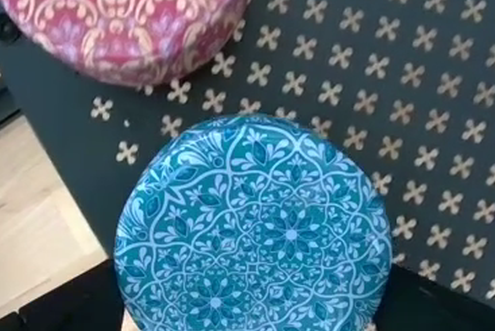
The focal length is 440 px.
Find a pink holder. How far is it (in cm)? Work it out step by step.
Pixel: (119, 10)
Edges: (12, 21), (239, 21)
Size in pixels = 239 - 12 = 227 px
True size: about 5.3 cm
Depth = focal length * true size / size in pixels = 440 * 5.3 / 227 = 10.3 cm
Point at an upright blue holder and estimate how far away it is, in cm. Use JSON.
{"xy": [254, 249], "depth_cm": 9.7}
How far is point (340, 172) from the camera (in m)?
0.093
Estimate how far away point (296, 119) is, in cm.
13.7
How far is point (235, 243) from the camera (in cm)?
9.6
